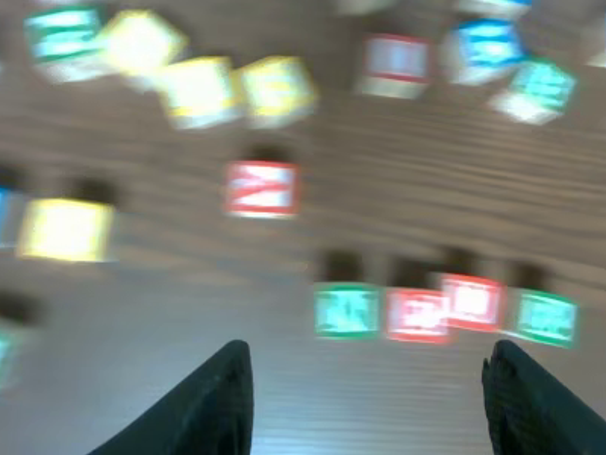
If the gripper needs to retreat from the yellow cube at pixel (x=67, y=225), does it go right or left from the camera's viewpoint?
Right.
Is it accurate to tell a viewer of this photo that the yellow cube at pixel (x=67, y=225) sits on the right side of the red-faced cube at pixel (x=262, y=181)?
No.
